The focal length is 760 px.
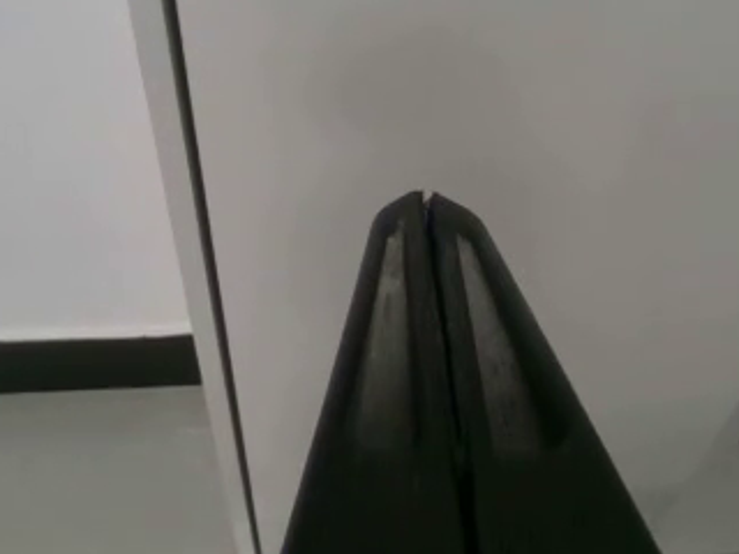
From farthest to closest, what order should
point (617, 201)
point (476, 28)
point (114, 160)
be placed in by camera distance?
1. point (114, 160)
2. point (617, 201)
3. point (476, 28)

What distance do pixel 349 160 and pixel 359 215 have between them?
0.020m

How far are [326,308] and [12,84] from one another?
12.94 inches

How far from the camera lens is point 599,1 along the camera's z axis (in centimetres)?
17.8

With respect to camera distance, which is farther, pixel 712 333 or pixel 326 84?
pixel 712 333

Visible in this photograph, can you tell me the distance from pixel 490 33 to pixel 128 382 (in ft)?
1.801

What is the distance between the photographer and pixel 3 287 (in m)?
0.577

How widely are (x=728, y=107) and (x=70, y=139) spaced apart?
16.17 inches

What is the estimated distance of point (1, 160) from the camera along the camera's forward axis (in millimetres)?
497

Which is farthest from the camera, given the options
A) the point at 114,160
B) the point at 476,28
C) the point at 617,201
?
the point at 114,160

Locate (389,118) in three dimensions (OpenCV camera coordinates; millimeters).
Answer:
(5, -41, 193)

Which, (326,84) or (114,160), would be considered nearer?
(326,84)

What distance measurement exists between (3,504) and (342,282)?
0.494 metres

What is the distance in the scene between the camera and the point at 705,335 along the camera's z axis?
0.287 m

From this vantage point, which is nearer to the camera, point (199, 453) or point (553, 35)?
point (553, 35)

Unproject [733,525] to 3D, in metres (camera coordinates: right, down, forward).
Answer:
(0.229, 0.156, 0.479)

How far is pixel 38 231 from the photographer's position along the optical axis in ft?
1.778

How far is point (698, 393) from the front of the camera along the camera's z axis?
31.7 centimetres

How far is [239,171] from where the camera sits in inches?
7.82

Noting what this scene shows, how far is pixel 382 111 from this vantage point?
0.192m

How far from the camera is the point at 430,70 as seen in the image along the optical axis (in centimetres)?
18.5

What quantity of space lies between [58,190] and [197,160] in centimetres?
36.3

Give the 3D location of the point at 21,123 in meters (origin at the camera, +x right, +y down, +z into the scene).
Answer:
(-0.223, -0.099, 0.479)
